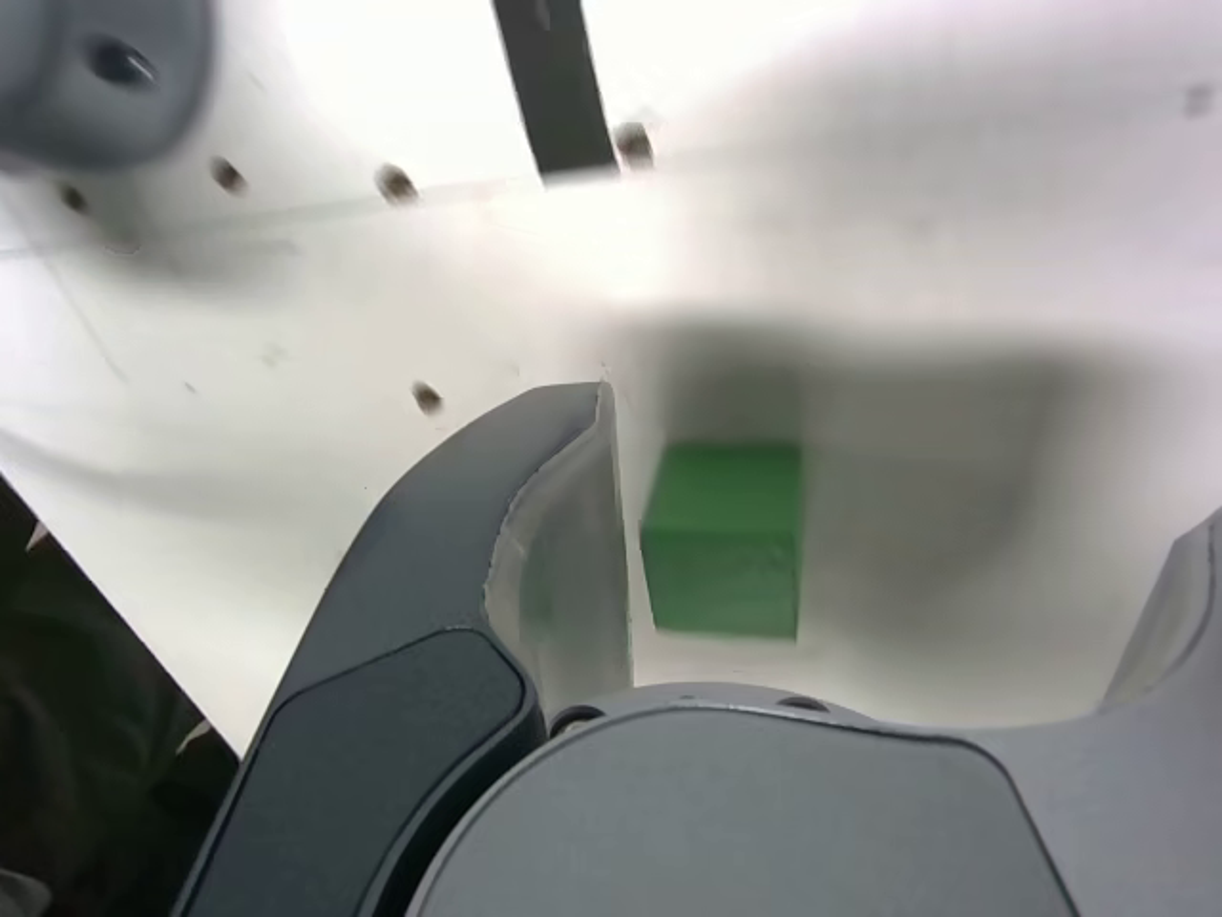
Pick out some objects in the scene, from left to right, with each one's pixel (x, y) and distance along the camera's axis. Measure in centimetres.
- black strip: [547, 50], 16.4 cm
- green cube: [722, 524], 18.9 cm

